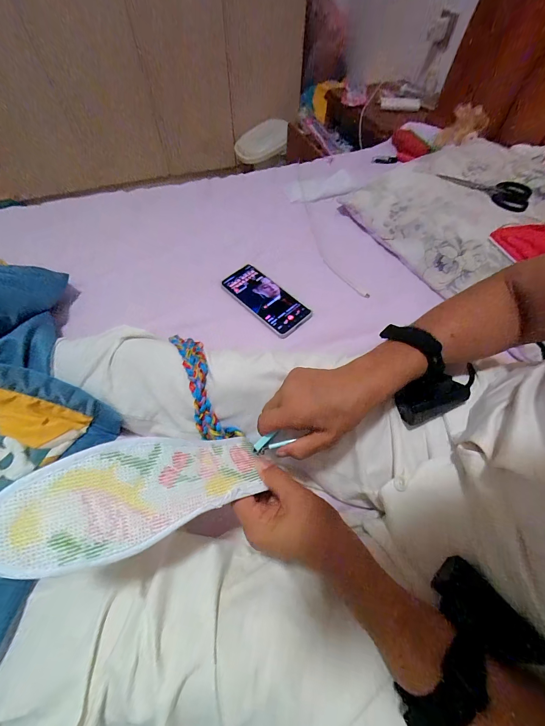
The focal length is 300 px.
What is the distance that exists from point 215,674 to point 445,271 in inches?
24.94

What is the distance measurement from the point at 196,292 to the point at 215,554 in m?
0.436

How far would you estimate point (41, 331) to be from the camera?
1.351 feet

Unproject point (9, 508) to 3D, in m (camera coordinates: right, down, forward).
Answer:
(-0.165, 0.091, 0.186)

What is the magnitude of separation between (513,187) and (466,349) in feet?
1.759

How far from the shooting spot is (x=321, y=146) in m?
1.224

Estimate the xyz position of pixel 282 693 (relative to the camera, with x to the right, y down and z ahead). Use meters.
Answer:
(0.008, 0.253, 0.226)

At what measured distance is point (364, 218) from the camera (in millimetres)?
622

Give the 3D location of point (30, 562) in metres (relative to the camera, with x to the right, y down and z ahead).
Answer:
(-0.149, 0.123, 0.183)

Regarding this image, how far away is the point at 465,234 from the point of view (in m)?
0.546

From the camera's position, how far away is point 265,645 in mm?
239

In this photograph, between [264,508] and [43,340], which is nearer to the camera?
[264,508]

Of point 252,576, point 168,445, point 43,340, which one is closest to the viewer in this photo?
point 168,445

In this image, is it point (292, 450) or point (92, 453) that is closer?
point (92, 453)

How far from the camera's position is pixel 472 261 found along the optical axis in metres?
0.531

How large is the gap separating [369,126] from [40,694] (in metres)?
1.721

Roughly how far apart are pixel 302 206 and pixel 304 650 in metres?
0.756

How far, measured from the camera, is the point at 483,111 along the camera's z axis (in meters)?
0.837

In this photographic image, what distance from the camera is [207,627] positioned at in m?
0.243

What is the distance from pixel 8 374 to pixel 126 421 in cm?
14.2

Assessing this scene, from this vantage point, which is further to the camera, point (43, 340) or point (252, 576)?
point (43, 340)

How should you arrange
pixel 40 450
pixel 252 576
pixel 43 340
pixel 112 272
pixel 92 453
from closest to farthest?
pixel 92 453, pixel 252 576, pixel 40 450, pixel 43 340, pixel 112 272

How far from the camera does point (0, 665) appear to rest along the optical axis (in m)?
0.231
